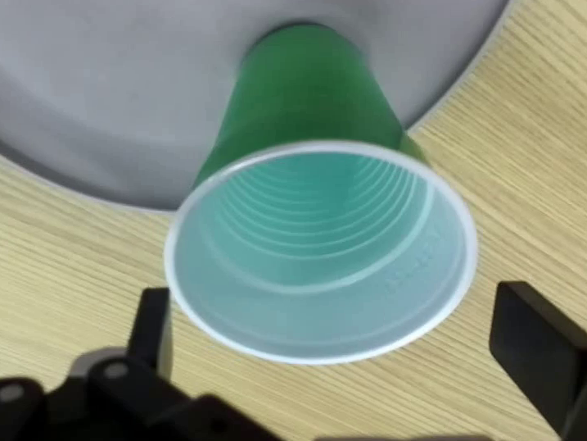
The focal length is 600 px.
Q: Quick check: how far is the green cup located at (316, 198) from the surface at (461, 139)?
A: 10.4 cm
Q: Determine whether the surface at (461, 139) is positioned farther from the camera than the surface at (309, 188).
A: yes
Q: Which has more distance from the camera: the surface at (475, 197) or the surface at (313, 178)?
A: the surface at (475, 197)
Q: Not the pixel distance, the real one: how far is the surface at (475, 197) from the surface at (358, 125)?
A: 18.1 cm
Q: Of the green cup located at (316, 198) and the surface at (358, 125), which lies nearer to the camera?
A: the surface at (358, 125)
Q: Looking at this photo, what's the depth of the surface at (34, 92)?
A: 26.0 cm
